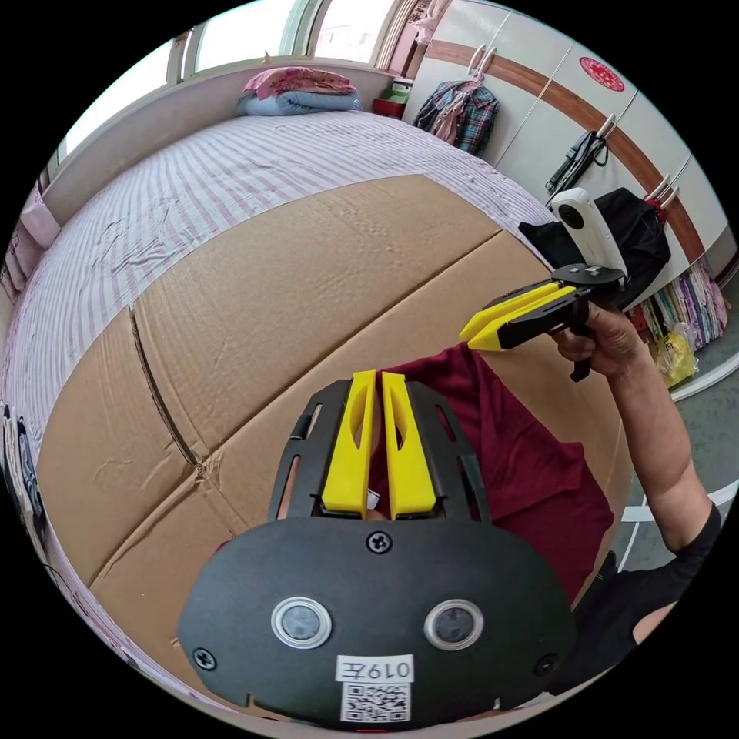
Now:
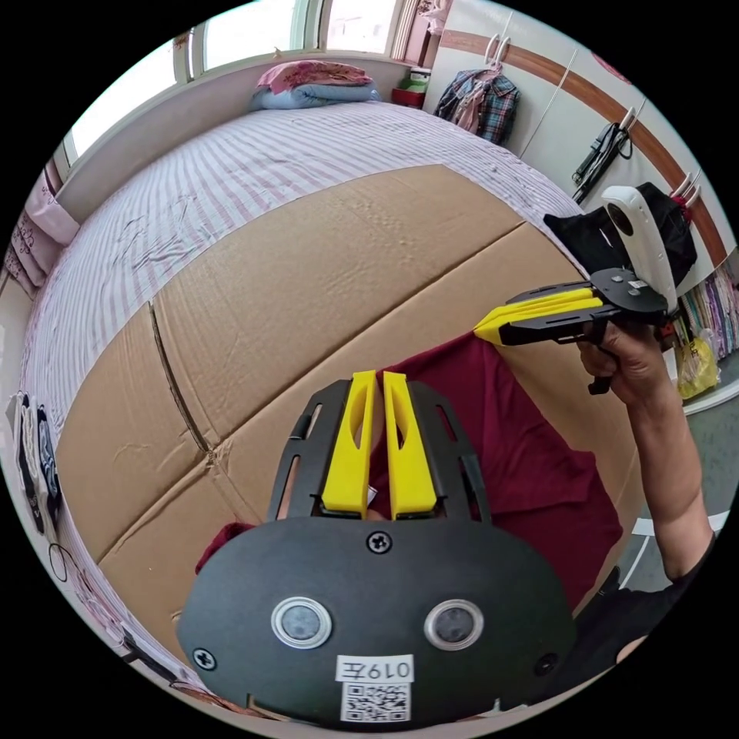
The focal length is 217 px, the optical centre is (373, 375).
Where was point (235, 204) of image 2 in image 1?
[219, 208]
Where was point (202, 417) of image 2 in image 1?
[188, 428]
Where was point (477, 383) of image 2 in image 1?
[469, 382]
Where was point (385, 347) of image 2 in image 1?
[378, 349]
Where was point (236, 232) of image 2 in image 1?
[221, 236]
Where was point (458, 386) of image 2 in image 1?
[451, 386]
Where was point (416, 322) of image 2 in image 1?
[407, 326]
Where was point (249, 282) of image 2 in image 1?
[236, 285]
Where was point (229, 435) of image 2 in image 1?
[218, 446]
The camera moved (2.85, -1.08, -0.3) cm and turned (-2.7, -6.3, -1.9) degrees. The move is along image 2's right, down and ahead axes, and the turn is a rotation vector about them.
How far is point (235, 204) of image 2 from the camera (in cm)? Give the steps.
Match in image 1: (219, 208)
Lens distortion: too large to triangulate
Depth ≈ 46.0 cm
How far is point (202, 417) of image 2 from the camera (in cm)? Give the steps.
Match in image 1: (188, 428)
Lens distortion: too large to triangulate
Depth ≈ 28.3 cm
